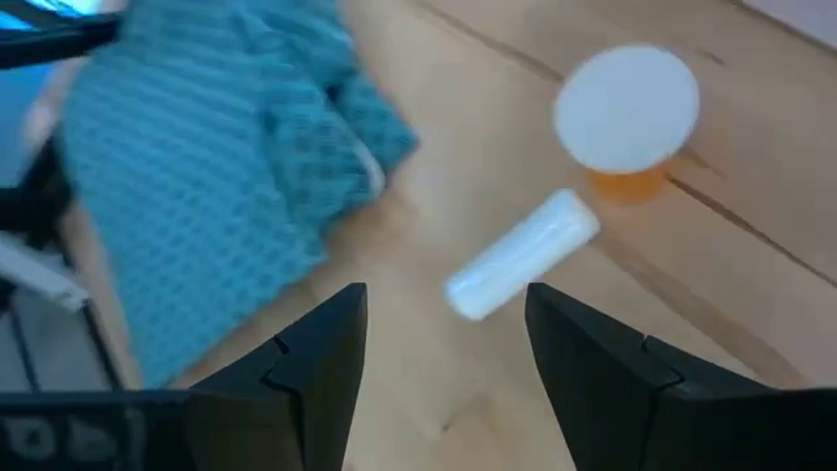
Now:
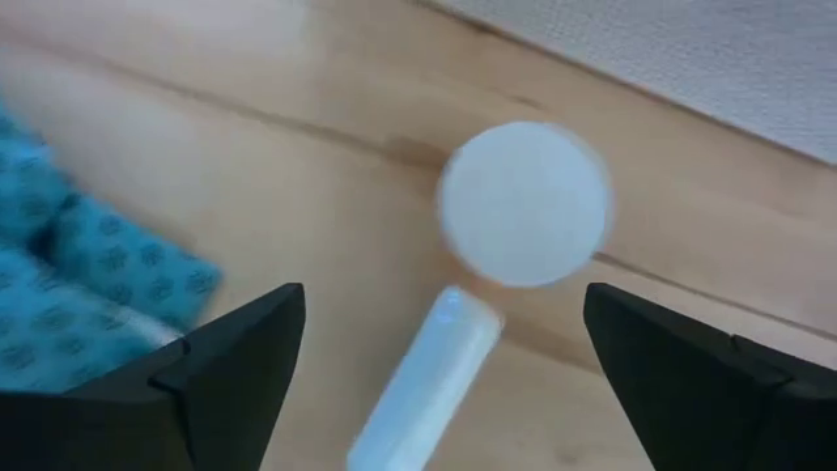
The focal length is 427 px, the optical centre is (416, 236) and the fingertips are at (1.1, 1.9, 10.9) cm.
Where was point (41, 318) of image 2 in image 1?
[320, 126]
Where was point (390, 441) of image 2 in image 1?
[481, 277]
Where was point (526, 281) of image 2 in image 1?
[613, 167]
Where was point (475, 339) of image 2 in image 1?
[569, 227]
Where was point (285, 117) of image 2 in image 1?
[499, 40]
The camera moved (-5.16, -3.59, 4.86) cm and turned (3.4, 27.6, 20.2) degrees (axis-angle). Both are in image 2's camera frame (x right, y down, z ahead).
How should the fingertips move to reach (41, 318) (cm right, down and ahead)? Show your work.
In image 1: (320, 126)
Lens distortion: small
Corrected for the turn = (320, 126) rotated by (-3.4, -27.6, -20.2) degrees = (20, 218)
Disparity in y = 218 - 318 = -100 px
Pixels from centre = 218 - 236 = -18 px
Depth = (focal length × move down - pixels from centre × move ahead) / disparity = (427 × (-3.59) - (-18) × 4.86) / (-100) = (-1532.93 - (-87.48)) / (-100) = -1445.45 / (-100) = 14.5 cm
Right of the camera ≈ -13.0 cm
Down from the camera ≈ 2.8 cm
From the fingertips = (right, down, depth) - fingertips = (-13.0, 2.8, 14.5) - (1.1, 1.9, 10.9) = (-14.1, 0.9, 3.6) cm
Would the fingertips close on that exact spot? no
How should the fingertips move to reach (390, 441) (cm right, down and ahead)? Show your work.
In image 1: (481, 277)
Lens distortion: small
Corrected for the turn = (481, 277) rotated by (-3.4, -27.6, -20.2) degrees = (289, 316)
Disparity in y = 316 - 441 = -125 px
Pixels from centre = 316 - 236 = 80 px
Depth = (focal length × move down - pixels from centre × move ahead) / disparity = (427 × (-3.59) - 80 × 4.86) / (-125) = (-1532.93 - 388.8) / (-125) = -1921.73 / (-125) = 15.4 cm
Right of the camera = (x - centre x) × depth / focal length = (390 - 416) × 15.4 / 427 = -0.9 cm
Down from the camera = (y - centre y) × depth / focal length = (441 - 236) × 15.4 / 427 = 7.4 cm
From the fingertips = (right, down, depth) - fingertips = (-0.9, 7.4, 15.4) - (1.1, 1.9, 10.9) = (-2.0, 5.5, 4.5) cm
Would the fingertips close on that exact spot? no
